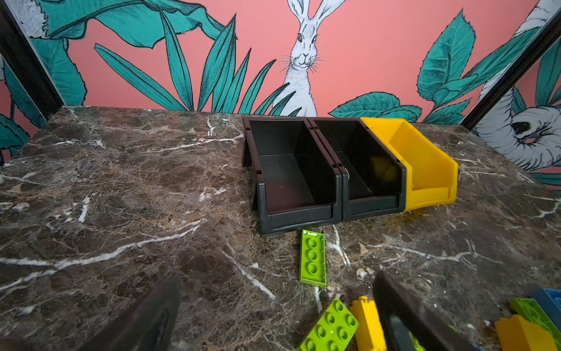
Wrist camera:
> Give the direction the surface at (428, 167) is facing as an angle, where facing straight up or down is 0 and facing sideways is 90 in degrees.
89
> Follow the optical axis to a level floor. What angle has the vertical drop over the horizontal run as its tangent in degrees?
45
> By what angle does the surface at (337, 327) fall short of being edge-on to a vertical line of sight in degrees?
86
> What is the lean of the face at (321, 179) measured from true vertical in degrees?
1
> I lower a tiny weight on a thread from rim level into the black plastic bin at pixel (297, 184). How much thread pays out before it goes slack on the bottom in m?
0.078
